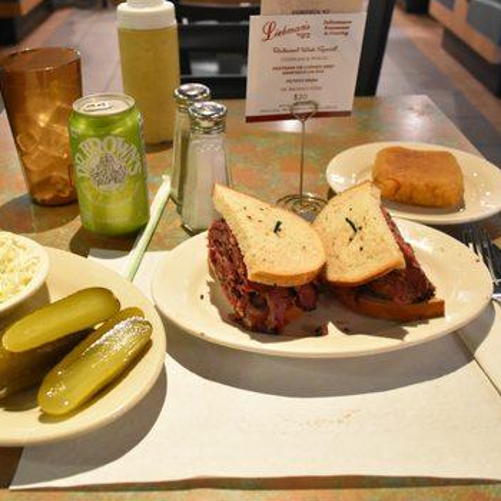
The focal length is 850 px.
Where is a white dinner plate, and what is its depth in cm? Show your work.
Pixel: (342, 324)
Endpoints: (159, 309), (488, 298)
Apparent span = sqrt((488 - 159)**2 + (309 - 298)**2) = 329 px
Real span ~ 24.3 cm
Depth = focal length * real span / apparent span = 850 * 24.3 / 329 = 62.8 cm
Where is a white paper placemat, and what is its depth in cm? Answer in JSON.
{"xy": [308, 420], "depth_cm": 56.2}
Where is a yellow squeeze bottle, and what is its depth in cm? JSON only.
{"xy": [149, 59], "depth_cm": 87.2}
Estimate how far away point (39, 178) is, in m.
0.803
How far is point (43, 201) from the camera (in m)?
0.811
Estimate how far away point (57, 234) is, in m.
0.767
